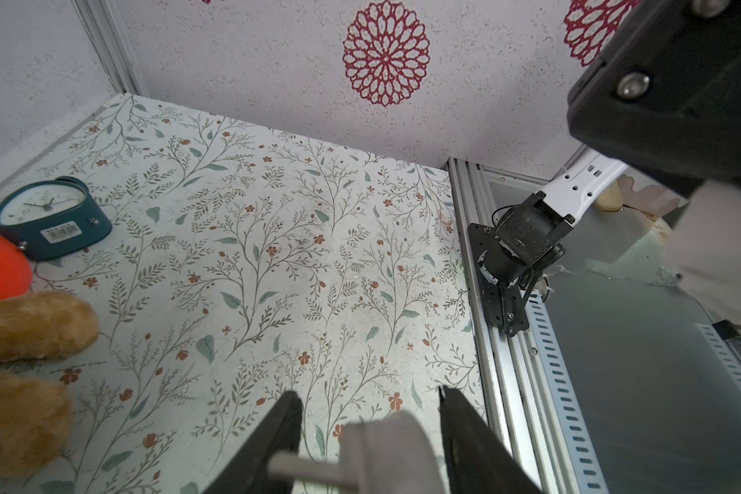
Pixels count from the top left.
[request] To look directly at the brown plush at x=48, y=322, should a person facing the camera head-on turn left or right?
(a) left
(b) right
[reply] (b)
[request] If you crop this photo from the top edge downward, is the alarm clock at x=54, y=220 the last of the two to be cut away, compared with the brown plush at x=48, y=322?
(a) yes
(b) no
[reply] (b)
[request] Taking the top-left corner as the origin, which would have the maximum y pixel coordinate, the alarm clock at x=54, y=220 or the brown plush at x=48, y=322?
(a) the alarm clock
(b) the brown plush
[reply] (b)
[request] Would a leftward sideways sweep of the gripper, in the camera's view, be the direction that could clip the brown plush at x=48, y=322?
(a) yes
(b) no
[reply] (a)
